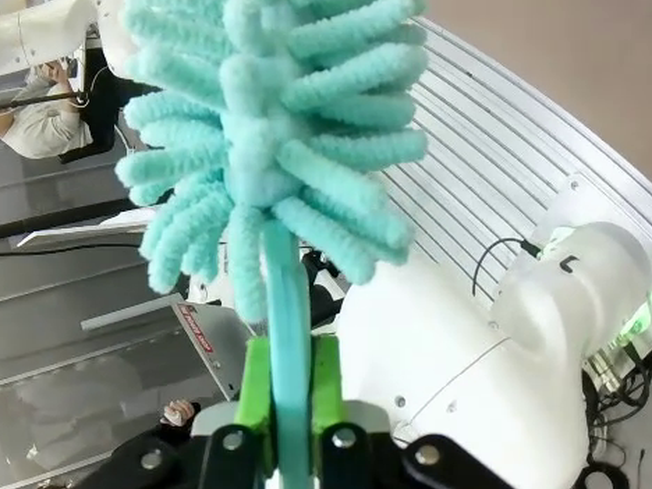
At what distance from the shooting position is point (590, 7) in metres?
0.413

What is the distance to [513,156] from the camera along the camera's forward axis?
68.1 cm

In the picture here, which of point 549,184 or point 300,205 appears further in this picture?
point 549,184

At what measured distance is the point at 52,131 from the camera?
8.241 feet

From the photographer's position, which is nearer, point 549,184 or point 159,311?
point 549,184

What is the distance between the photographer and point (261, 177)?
0.097 m

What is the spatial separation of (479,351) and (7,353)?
3.099 meters

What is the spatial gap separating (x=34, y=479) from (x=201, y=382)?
3.970ft

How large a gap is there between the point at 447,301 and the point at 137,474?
332mm

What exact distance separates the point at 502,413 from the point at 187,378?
9.550 feet

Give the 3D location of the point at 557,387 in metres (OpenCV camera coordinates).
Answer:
(0.187, 0.112, 0.360)

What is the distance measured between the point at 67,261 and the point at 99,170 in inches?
42.29

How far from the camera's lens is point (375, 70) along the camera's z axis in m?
0.098

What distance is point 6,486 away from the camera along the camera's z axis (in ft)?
6.927

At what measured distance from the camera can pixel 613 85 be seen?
1.378ft

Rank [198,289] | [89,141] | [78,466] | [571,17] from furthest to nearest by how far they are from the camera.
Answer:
[89,141] → [78,466] → [198,289] → [571,17]

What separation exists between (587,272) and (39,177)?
417.7 cm

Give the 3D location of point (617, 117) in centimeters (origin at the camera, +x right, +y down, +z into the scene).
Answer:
(29.0, -12.3, 42.6)

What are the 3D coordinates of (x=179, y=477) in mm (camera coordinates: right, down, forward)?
(-30, 48, 93)

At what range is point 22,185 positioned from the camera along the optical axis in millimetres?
3534

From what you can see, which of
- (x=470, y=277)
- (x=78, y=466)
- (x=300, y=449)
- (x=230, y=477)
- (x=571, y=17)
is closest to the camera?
(x=230, y=477)

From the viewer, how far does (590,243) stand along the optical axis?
1.759 ft

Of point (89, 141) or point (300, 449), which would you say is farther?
point (89, 141)
